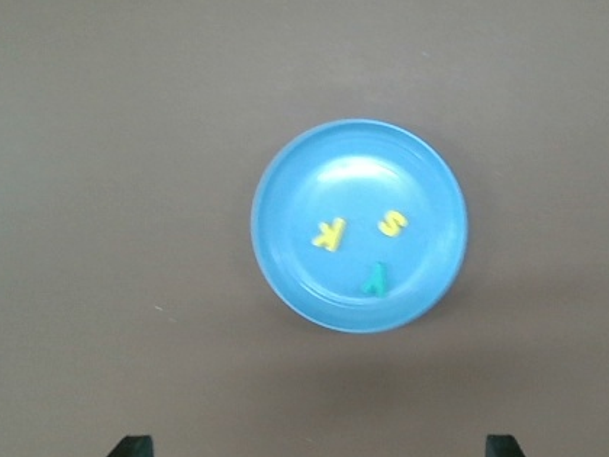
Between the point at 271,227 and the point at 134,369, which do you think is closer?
the point at 271,227

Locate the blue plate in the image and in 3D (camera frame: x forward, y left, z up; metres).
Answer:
(287, 179), at (0.534, 0.015, 0.046)

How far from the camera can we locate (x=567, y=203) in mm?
509

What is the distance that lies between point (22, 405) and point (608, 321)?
1.967 ft

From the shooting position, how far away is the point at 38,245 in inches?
23.28

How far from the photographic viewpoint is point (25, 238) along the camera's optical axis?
1.944 feet

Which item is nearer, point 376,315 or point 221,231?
point 376,315

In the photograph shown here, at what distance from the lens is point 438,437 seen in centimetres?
54.5

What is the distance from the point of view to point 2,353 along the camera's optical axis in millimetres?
607

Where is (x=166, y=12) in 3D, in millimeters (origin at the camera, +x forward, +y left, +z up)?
(551, 131, 206)

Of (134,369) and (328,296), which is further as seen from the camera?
(134,369)

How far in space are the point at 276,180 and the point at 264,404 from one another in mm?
225

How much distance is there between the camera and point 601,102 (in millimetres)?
497

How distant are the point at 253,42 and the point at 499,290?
33.4 centimetres

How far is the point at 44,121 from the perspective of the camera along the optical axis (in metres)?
0.58

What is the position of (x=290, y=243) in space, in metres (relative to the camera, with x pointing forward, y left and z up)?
(0.541, 0.012, -0.014)

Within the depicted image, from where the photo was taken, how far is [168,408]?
0.58m

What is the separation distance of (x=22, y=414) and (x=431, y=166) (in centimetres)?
49.1
